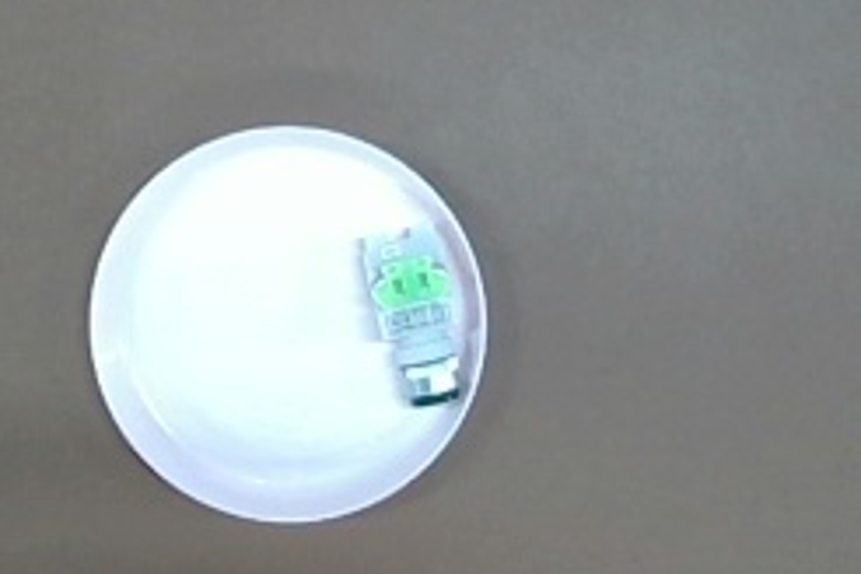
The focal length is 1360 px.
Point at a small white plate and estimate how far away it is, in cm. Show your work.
Location: (243, 365)
Endpoints: (288, 127), (288, 523)
Span in pixels = 523 − 127 = 396 px
True span ≈ 18.6 cm
Distance = focal length × true span ÷ span in pixels = 1360 × 18.6 ÷ 396 = 63.9 cm
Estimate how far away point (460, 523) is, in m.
0.656
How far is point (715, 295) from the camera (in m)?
0.646
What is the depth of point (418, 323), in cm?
62.4
